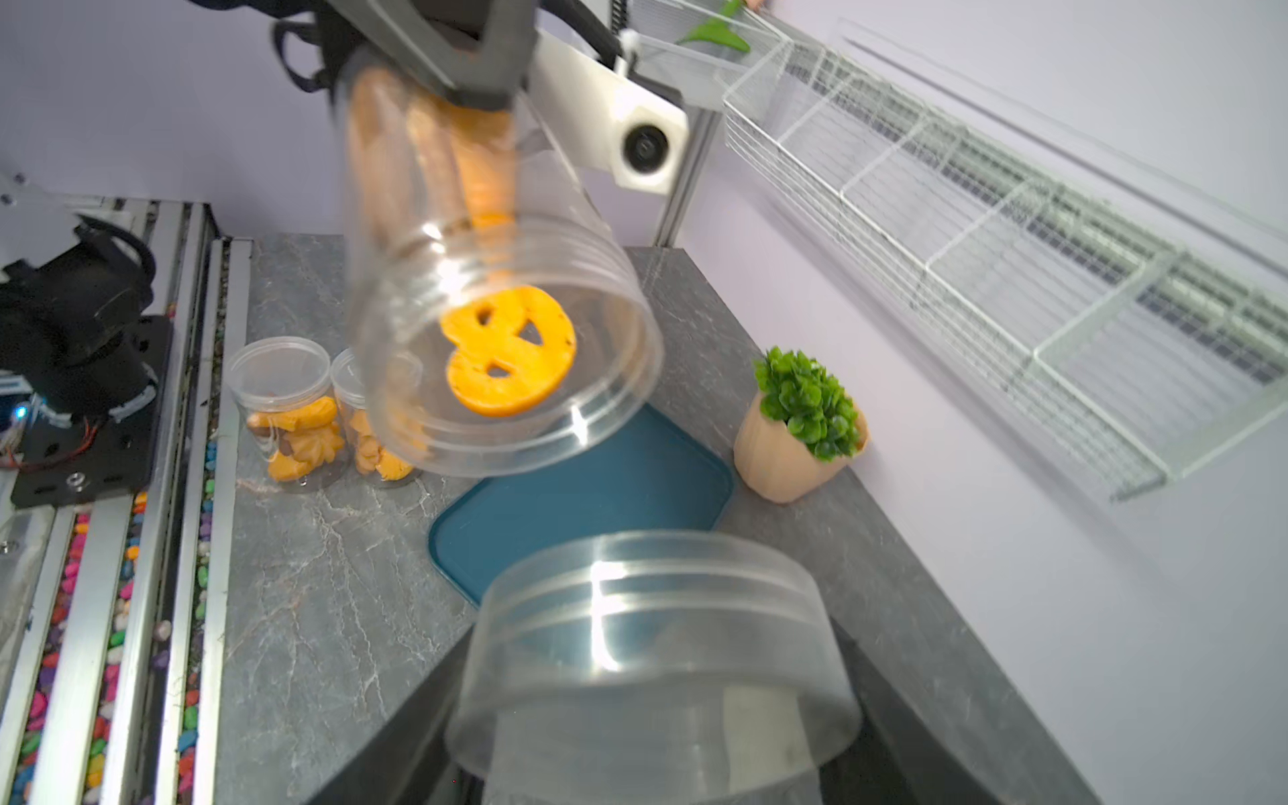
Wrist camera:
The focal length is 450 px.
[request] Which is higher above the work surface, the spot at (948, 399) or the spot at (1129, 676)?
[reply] the spot at (948, 399)
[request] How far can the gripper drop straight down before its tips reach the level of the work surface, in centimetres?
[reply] approximately 33.1 cm
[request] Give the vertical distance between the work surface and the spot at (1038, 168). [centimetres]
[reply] approximately 38.5 cm
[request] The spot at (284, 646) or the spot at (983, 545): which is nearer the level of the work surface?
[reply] the spot at (284, 646)
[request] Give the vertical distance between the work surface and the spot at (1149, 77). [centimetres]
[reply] approximately 46.9 cm
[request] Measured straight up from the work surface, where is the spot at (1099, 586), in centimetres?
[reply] approximately 15.0 cm
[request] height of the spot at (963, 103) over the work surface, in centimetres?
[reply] approximately 39.8 cm
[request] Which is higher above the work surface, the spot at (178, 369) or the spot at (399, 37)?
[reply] the spot at (399, 37)
